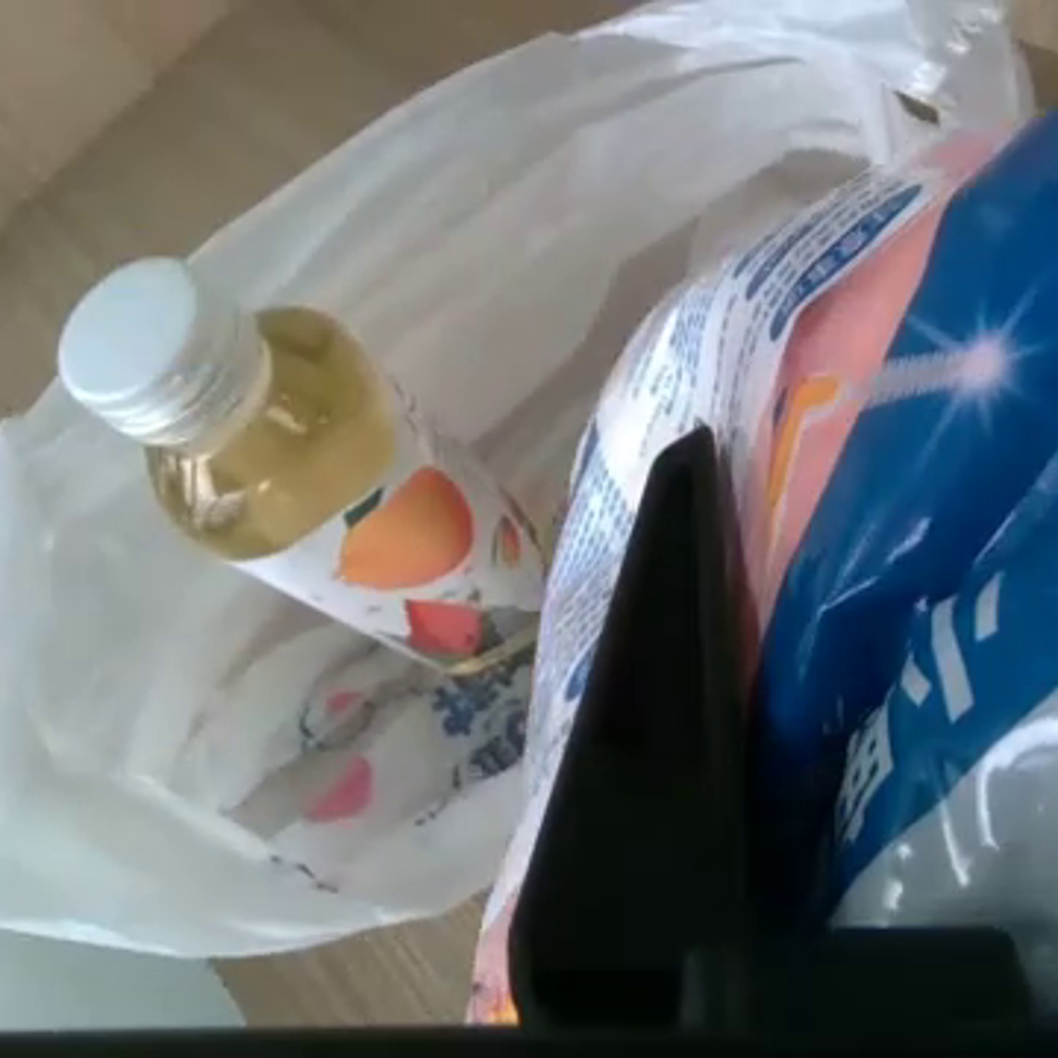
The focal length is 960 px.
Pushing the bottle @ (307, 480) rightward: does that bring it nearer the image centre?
yes
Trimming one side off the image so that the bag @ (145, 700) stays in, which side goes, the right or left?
right
